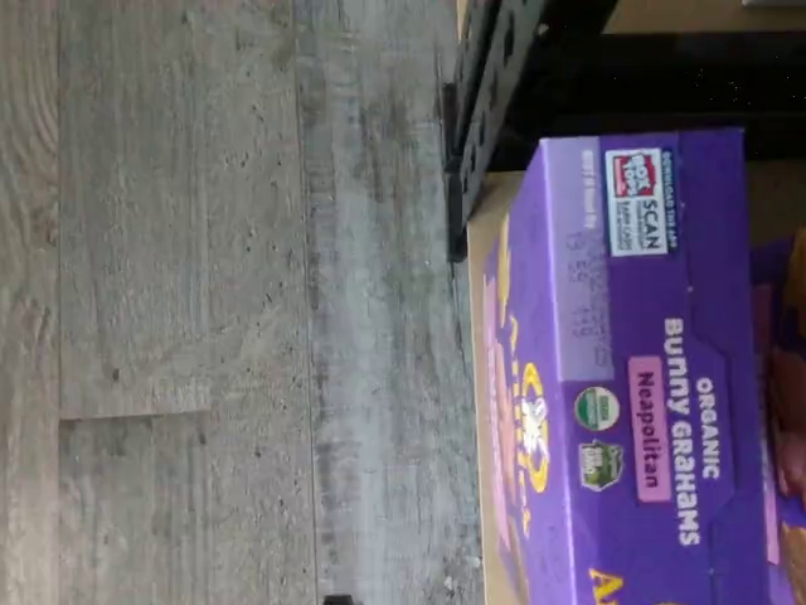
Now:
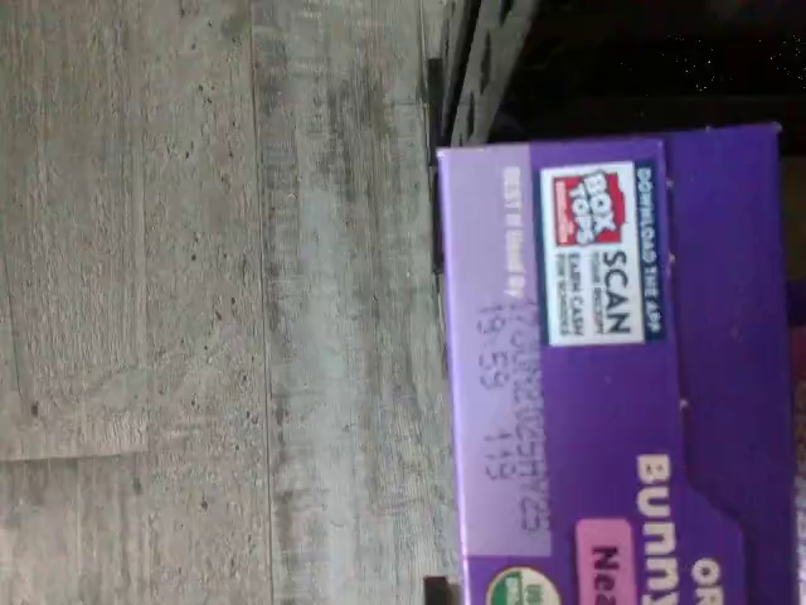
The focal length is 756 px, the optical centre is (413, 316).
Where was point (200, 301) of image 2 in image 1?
[254, 285]
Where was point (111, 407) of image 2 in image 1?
[180, 373]
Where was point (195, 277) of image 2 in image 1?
[250, 265]
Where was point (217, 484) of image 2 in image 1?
[268, 437]
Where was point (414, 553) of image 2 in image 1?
[433, 496]
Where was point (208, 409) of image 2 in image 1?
[261, 375]
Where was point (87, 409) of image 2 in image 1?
[160, 374]
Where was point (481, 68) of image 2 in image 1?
[490, 92]
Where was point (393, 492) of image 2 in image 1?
[415, 444]
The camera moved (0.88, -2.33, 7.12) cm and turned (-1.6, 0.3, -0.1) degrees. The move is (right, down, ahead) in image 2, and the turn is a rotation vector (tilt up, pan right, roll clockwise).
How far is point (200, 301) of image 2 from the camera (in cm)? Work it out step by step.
In image 1: (254, 285)
Lens distortion: small
Corrected for the turn = (254, 285) rotated by (1.6, -0.3, 0.1) degrees = (250, 263)
Shift in x = 250 - 200 = 50 px
Pixels from centre = 250 - 413 = -163 px
Depth = (focal length * move right - pixels from centre * move ahead) / shift = (756 * 0.88 - (-163) * 7.12) / 50 = (665.28 - (-1160.56)) / 50 = 1825.84 / 50 = 36.5 cm
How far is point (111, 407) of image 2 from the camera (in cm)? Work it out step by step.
In image 1: (180, 373)
Lens distortion: small
Corrected for the turn = (180, 373) rotated by (1.6, -0.3, 0.1) degrees = (176, 351)
Shift in x = 176 - 111 = 65 px
Pixels from centre = 176 - 413 = -237 px
Depth = (focal length * move right - pixels from centre * move ahead) / shift = (756 * 0.88 - (-237) * 7.12) / 65 = (665.28 - (-1687.44)) / 65 = 2352.72 / 65 = 36.2 cm
